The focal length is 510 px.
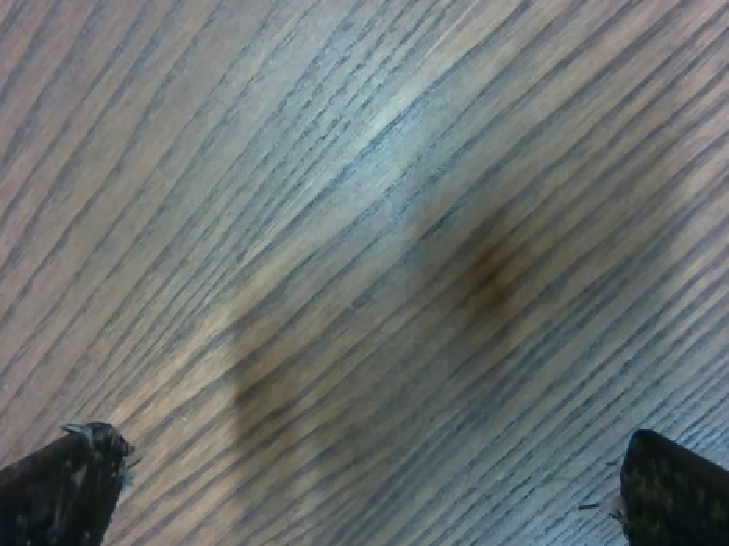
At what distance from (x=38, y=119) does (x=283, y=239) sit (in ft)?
0.268

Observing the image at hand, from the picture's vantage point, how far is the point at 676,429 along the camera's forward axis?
0.425ft

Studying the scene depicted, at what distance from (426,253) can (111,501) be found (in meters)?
0.088

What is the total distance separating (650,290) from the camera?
0.414ft

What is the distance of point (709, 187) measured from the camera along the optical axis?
0.121 meters

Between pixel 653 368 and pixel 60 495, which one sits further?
pixel 653 368

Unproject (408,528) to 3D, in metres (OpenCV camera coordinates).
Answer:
(0.013, 0.074, 0.146)

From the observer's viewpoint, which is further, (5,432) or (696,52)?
(5,432)

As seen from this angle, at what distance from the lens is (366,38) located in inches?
5.13

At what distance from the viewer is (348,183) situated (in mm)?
136

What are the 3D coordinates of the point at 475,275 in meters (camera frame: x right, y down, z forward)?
(0.029, 0.001, 0.133)

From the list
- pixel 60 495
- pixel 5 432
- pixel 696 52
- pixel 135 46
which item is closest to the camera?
pixel 60 495

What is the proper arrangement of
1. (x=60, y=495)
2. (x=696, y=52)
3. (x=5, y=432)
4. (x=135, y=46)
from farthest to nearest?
(x=5, y=432), (x=135, y=46), (x=696, y=52), (x=60, y=495)

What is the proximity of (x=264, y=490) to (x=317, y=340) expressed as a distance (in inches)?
1.96

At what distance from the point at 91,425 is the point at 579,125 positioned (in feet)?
0.545

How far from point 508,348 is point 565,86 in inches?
2.69

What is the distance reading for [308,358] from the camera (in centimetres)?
14.4

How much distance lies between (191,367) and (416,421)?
2.67 inches

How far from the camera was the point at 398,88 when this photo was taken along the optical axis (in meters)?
0.131

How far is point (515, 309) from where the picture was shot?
0.133 meters

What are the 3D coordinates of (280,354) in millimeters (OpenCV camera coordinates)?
(-24, 23, 146)

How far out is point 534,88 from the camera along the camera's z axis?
12.5 cm
